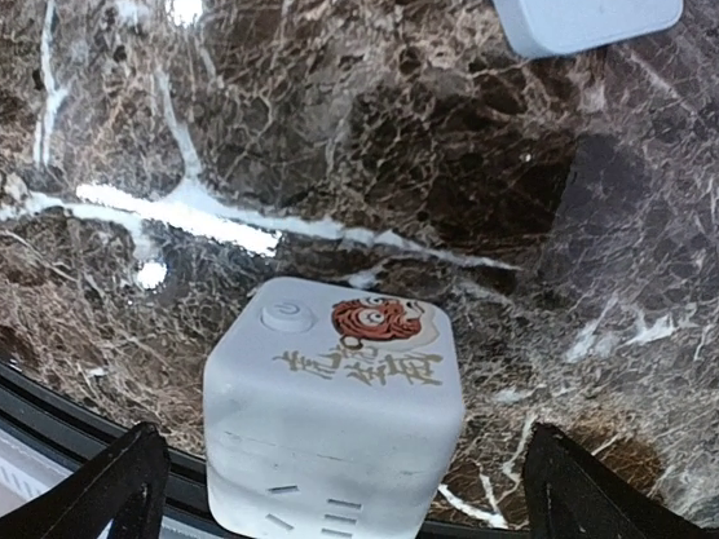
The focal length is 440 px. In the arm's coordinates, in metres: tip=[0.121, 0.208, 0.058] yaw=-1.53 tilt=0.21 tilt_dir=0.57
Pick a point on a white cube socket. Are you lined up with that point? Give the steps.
White cube socket: pixel (332, 422)
Spot straight below the gripper: (347, 454)
Error right in the image ≈ -0.002 m
Error up in the image ≈ 0.016 m
Image right, in the arm's axes = (cos(yaw), sin(yaw)) = (cos(-1.53), sin(-1.53)) = (0.041, -0.999)
Image up, in the arm's axes = (-sin(yaw), cos(yaw)) = (0.999, 0.041)
Move = error right × image right + error up × image up = -0.002 × (0.041, -0.999) + 0.016 × (0.999, 0.041) = (0.016, 0.003) m
Target = tip + move = (0.121, 0.208) + (0.016, 0.003) = (0.137, 0.211) m
Distance to move = √(0.016² + 0.003²) = 0.016 m
Lined up (within 0.02 m)? 0.016 < 0.02, so yes
